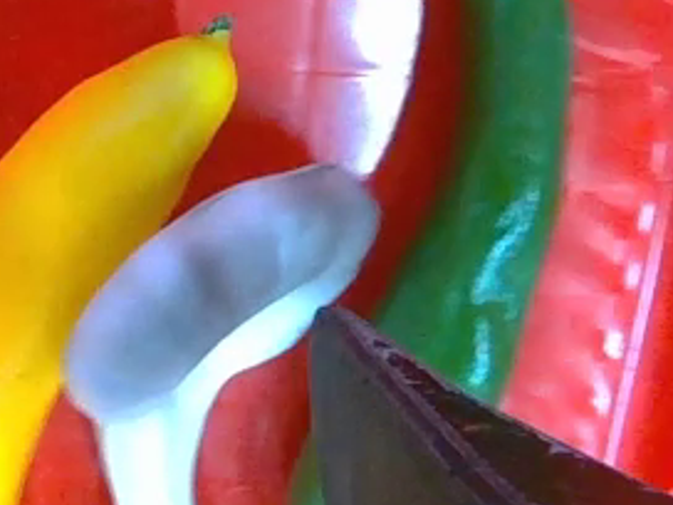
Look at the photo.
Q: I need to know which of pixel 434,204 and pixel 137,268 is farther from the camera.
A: pixel 434,204
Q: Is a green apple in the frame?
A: no
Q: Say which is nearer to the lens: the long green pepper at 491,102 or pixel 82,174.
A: pixel 82,174
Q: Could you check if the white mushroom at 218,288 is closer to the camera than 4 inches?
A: no
